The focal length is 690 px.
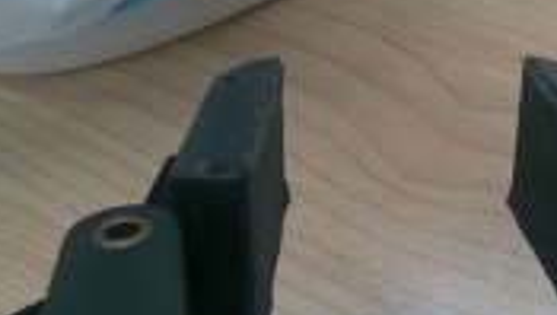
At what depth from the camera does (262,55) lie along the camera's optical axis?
0.189m

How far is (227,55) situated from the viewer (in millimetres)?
191

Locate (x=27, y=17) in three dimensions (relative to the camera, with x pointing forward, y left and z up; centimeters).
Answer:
(13.9, 4.9, 2.8)

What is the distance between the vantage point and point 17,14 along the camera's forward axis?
13.8 centimetres

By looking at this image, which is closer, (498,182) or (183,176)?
(183,176)

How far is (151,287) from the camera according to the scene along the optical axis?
0.212 ft

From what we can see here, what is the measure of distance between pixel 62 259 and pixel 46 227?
10.6 cm

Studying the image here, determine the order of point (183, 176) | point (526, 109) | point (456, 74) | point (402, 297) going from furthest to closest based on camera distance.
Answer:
point (456, 74) → point (402, 297) → point (526, 109) → point (183, 176)

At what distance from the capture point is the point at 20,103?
0.635 ft

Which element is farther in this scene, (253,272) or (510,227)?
(510,227)

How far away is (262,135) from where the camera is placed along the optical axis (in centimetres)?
8.5

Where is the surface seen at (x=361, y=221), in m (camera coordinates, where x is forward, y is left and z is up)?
(0.157, -0.019, -0.014)

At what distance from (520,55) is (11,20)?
0.122 meters

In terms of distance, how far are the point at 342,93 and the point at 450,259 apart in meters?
0.052

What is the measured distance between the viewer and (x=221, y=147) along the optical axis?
0.080 metres

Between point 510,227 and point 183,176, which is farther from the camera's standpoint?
point 510,227

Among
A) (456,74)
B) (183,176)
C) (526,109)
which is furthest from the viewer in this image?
(456,74)

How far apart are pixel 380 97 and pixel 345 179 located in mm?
26

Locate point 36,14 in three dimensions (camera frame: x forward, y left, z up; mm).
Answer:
(138, 47, 28)

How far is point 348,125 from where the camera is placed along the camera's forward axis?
172mm

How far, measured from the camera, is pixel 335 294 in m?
0.148

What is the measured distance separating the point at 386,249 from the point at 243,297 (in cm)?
7.9

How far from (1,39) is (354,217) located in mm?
86
